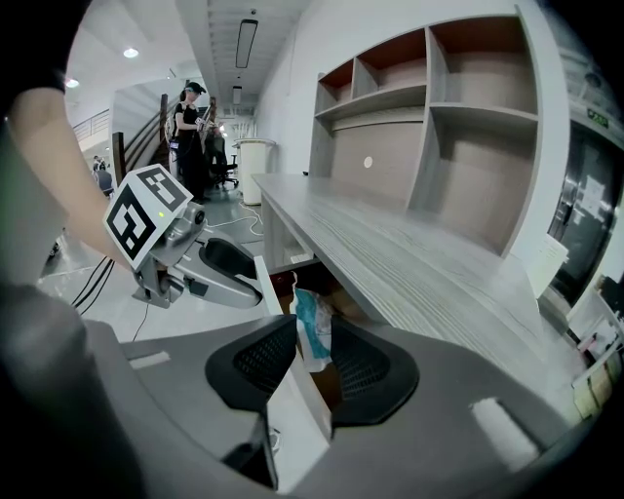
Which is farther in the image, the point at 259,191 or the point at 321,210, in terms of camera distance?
the point at 259,191

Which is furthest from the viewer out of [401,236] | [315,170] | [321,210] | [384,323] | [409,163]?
[315,170]

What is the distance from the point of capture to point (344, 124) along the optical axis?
610mm

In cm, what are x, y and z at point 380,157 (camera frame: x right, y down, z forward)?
(26.8, -34.6, 50.2)

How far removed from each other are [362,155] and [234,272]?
675mm

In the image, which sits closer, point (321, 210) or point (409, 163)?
point (321, 210)

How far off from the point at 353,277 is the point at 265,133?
301.7 cm

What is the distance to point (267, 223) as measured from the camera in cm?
80.2

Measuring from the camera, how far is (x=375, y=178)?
0.552 m

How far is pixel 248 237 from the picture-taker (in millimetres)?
969

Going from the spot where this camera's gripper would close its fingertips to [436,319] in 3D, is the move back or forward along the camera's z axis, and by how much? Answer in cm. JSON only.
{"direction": "back", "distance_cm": 3.8}

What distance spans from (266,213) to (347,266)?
2.428 ft

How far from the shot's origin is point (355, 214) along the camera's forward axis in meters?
0.228

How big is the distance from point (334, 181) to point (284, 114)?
1463 millimetres

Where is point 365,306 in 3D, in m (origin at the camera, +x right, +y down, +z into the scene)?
(0.033, 0.039, 0.086)

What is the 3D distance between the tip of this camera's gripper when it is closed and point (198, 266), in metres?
0.109

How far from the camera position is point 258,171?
58.54 inches

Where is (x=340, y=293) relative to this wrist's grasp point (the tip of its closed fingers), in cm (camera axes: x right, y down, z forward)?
(5.6, 3.3, 14.2)

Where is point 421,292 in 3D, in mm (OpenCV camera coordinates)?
(77, 34, 88)

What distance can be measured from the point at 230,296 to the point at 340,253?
0.377 ft

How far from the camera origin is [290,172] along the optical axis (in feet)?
4.698

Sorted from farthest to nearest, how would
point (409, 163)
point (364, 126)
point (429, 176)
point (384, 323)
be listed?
point (364, 126)
point (409, 163)
point (429, 176)
point (384, 323)

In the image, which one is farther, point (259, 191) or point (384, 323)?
point (259, 191)

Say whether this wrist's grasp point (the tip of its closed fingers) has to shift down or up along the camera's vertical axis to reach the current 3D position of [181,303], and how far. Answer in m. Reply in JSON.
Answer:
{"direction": "down", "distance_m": 0.272}

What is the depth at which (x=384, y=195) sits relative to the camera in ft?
1.555

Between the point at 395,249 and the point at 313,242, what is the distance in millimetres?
85

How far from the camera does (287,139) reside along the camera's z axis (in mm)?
1379
